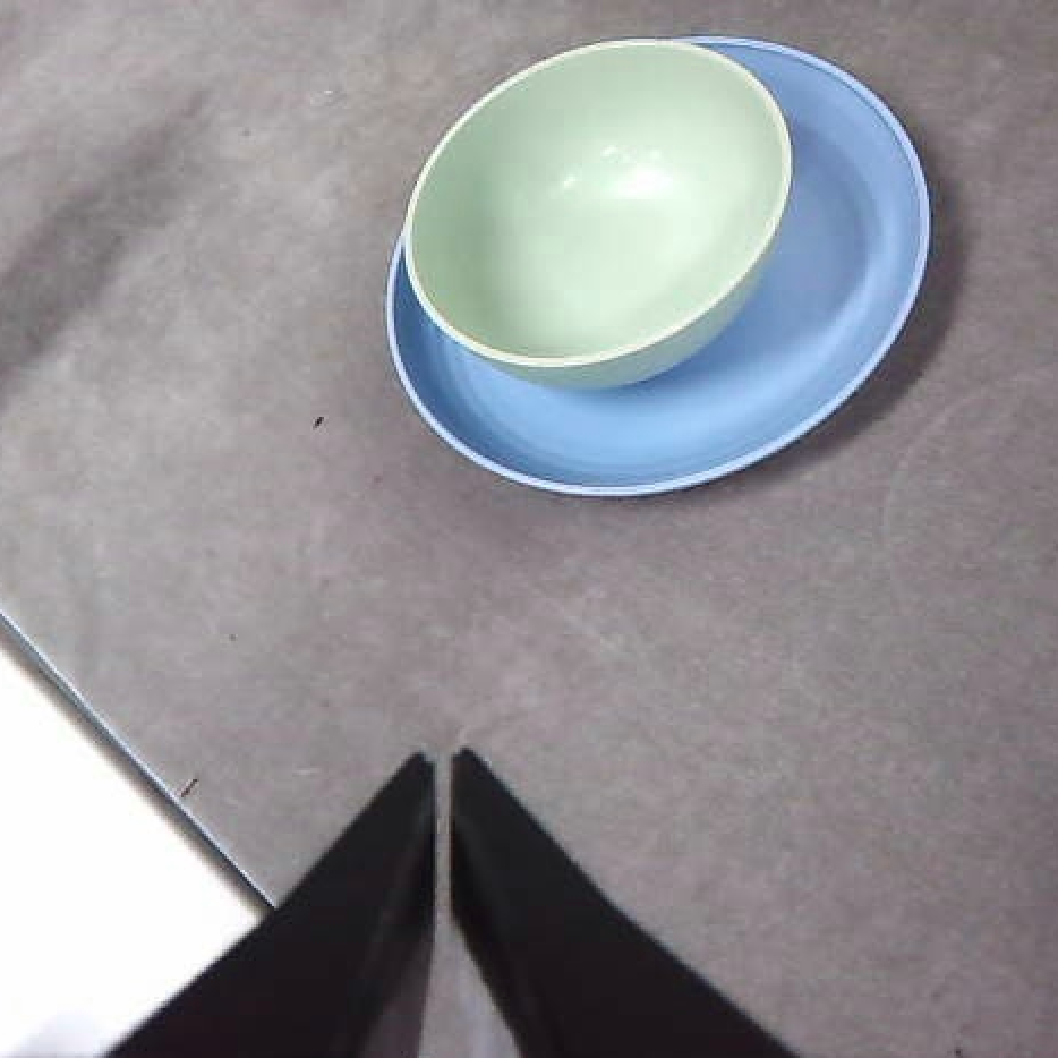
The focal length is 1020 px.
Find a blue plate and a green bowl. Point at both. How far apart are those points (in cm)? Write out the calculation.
Blue plate: at (823, 316), depth ~ 37.3 cm
Green bowl: at (592, 220), depth ~ 41.5 cm
Difference in the image plane ~ 9.1 cm
Depth difference = 41.5 - 37.3 = 4.2 cm
Distance = sqrt(difference in the image plane**2 + depth difference**2) = sqrt(9.1**2 + 4.2**2) = 10.0 cm
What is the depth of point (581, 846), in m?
0.34
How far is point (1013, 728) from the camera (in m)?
0.30
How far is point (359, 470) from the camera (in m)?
0.42
